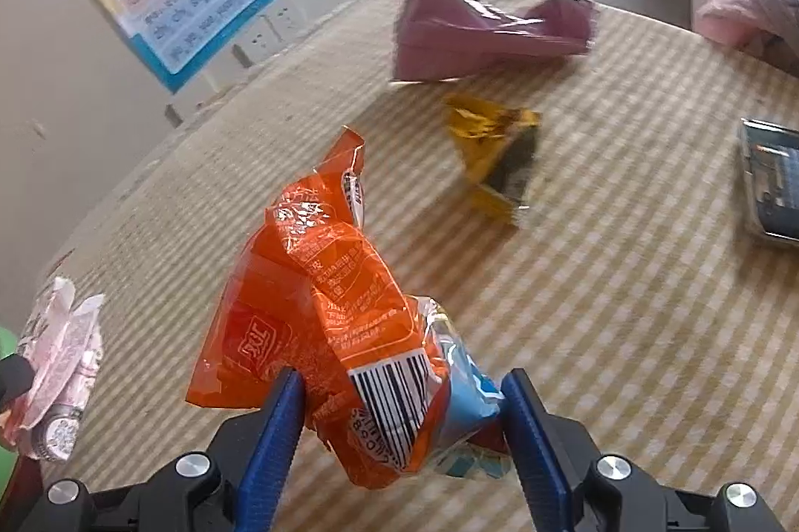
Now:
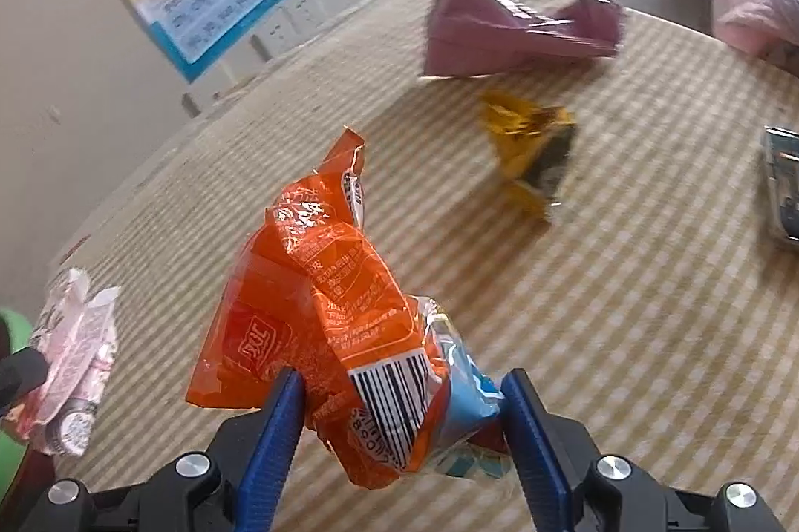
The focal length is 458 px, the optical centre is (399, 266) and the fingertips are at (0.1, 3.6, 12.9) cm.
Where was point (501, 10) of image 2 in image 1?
[470, 11]
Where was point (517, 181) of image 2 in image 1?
[481, 185]
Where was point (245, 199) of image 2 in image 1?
[219, 211]
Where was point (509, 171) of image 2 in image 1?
[473, 175]
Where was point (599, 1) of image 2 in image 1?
out of view
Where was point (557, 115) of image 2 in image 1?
[521, 116]
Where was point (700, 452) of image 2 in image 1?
[673, 459]
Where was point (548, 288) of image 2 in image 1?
[514, 293]
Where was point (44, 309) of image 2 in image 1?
[31, 317]
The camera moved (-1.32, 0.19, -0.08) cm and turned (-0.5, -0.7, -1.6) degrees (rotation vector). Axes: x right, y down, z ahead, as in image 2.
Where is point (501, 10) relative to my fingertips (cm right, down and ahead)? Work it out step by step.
Same point in image 1: (470, 11)
Lens distortion: too large to triangulate
Depth ~ 25.3 cm
Right of the camera ~ 6.5 cm
Down from the camera ~ -16.4 cm
From the fingertips = (right, down, depth) - fingertips = (6.5, -16.4, 25.3) - (0.1, 3.6, 12.9) = (6.4, -20.0, 12.4) cm
Is that point where the fingertips would close? no
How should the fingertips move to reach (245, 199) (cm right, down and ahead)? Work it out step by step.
Same point in image 1: (219, 211)
Lens distortion: too large to triangulate
Depth ~ 29.5 cm
Right of the camera ~ -10.5 cm
Down from the camera ~ -4.5 cm
From the fingertips = (right, down, depth) - fingertips = (-10.5, -4.5, 29.5) - (0.1, 3.6, 12.9) = (-10.6, -8.1, 16.6) cm
Is that point where the fingertips would close? no
